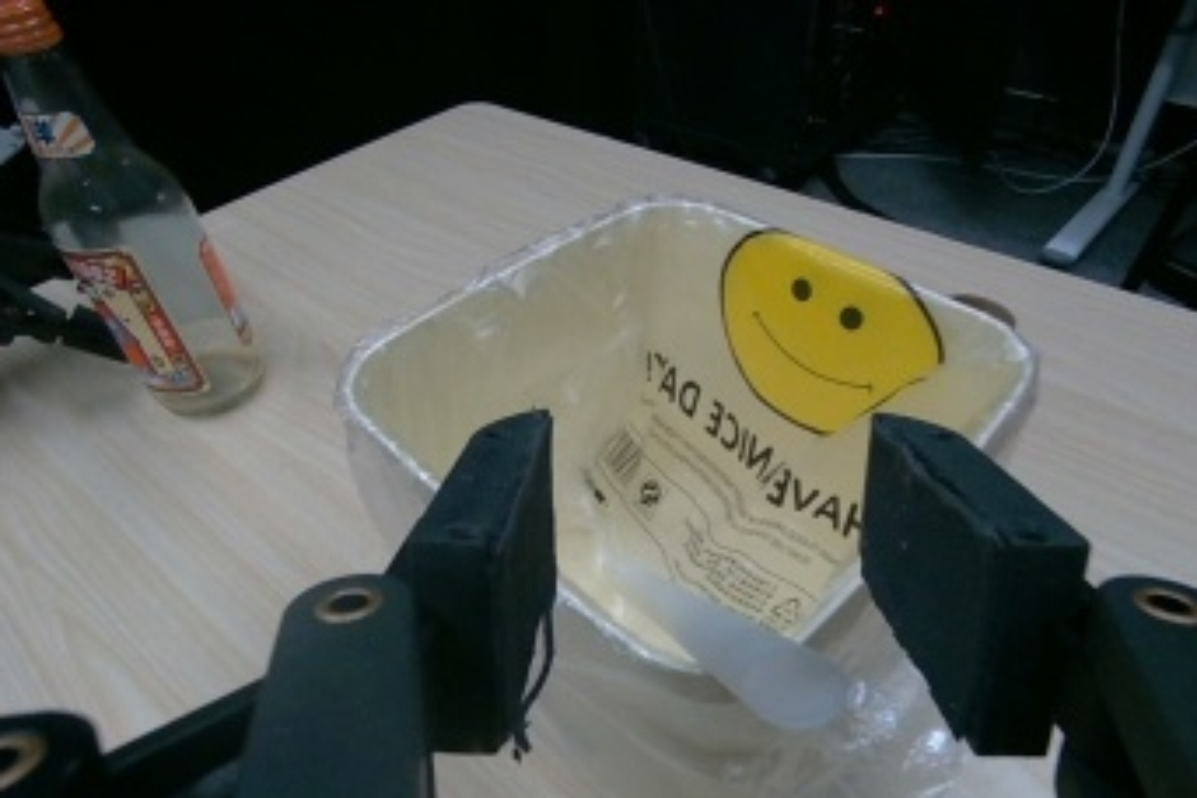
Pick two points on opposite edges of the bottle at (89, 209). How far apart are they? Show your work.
Physical span ~ 5.8 cm
Edges: (51, 233), (162, 167)
Span in pixels = sqrt((162 - 51)**2 + (233 - 167)**2) = 129 px
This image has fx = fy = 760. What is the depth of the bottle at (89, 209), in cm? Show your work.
Depth = focal length * physical span / span in pixels = 760 * 5.8 / 129 = 34.2 cm
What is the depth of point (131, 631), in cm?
32.7
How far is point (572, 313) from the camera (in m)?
0.275
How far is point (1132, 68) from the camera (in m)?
1.799
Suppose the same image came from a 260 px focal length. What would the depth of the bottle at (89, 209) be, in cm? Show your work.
Depth = focal length * physical span / span in pixels = 260 * 5.8 / 129 = 11.7 cm
